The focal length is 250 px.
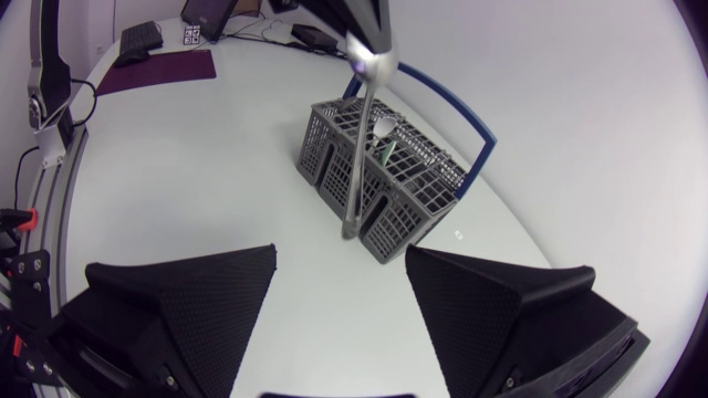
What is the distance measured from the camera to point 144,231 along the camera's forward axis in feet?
0.790

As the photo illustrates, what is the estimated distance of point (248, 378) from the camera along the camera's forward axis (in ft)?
0.596

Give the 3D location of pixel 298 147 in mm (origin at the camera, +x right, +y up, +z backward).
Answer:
(-83, 70, -447)

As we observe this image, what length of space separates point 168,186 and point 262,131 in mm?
208

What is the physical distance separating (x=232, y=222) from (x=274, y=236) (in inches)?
2.30

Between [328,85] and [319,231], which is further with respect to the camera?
[328,85]

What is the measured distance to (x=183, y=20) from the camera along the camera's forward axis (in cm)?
86.8

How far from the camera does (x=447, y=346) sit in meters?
0.067

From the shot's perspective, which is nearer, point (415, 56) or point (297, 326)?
point (297, 326)

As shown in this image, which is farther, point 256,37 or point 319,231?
point 256,37

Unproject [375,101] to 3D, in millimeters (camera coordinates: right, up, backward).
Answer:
(54, 147, -414)

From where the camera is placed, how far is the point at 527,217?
21.22 inches

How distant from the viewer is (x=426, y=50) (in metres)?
0.685

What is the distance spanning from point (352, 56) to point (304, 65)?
2.441 feet

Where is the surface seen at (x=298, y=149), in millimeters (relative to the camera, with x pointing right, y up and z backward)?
(-82, 66, -443)

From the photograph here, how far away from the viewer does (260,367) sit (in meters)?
0.194

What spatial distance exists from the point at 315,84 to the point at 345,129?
16.95 inches

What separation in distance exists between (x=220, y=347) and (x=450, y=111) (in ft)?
2.504

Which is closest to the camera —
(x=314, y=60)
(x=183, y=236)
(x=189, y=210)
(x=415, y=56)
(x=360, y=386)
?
(x=360, y=386)

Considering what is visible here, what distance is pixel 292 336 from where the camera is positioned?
0.231 meters

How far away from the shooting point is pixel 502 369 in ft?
0.134

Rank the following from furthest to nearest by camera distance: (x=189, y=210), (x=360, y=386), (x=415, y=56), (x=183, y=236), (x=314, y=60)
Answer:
(x=314, y=60)
(x=415, y=56)
(x=189, y=210)
(x=183, y=236)
(x=360, y=386)

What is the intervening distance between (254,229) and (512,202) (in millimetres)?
629
